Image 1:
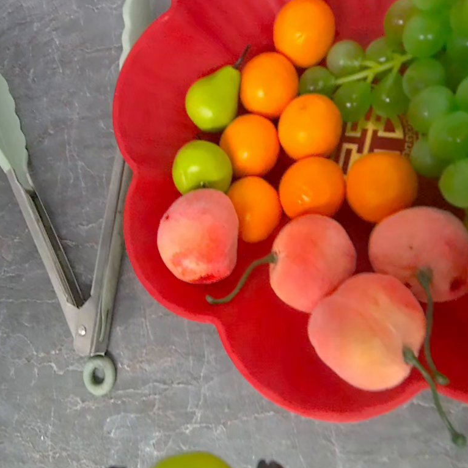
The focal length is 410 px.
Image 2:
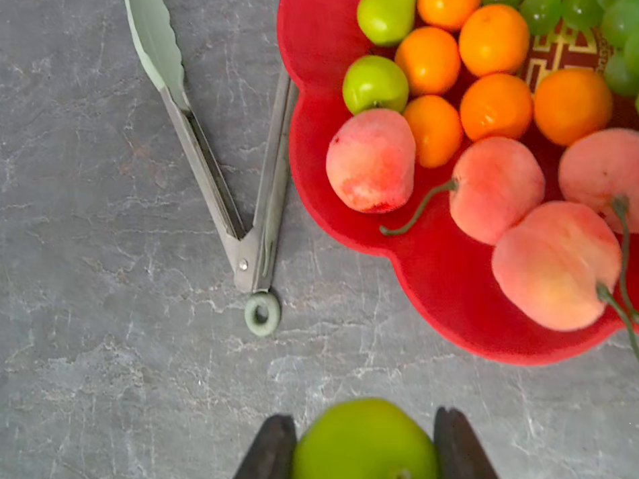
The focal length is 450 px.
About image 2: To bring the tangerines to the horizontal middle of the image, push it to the left.
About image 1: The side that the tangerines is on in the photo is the right.
